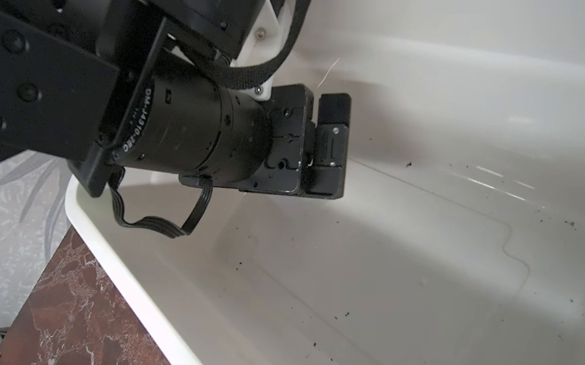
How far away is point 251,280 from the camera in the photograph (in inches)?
13.18

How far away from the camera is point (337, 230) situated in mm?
329

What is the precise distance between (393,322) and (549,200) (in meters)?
0.140

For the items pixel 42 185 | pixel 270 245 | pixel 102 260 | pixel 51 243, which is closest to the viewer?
pixel 102 260

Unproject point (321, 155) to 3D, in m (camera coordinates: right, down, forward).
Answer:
(0.017, -0.016, 0.231)

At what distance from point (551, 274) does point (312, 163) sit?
18.1 centimetres

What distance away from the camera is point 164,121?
0.446 ft

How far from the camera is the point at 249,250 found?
1.149ft

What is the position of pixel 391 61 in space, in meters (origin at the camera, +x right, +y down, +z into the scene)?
(0.065, -0.079, 0.257)

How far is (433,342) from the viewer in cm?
26.8

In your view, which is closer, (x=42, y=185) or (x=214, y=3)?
(x=214, y=3)

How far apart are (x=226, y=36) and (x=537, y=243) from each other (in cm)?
26.1

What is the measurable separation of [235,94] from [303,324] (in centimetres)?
20.5

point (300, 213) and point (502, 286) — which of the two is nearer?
point (502, 286)

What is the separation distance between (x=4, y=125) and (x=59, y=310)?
0.452 meters

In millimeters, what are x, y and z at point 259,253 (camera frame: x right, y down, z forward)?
(-37, 70, 345)

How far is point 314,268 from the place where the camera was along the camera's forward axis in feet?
1.047

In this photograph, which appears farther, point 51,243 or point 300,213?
point 51,243

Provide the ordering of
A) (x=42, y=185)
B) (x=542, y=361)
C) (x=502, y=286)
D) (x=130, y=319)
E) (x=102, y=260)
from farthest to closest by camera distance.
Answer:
(x=42, y=185)
(x=130, y=319)
(x=502, y=286)
(x=542, y=361)
(x=102, y=260)

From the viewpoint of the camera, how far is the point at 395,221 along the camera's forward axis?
0.315 metres

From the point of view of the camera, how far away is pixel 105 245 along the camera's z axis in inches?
7.49

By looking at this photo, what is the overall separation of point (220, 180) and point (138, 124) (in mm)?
82

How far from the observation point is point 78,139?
10.5 centimetres
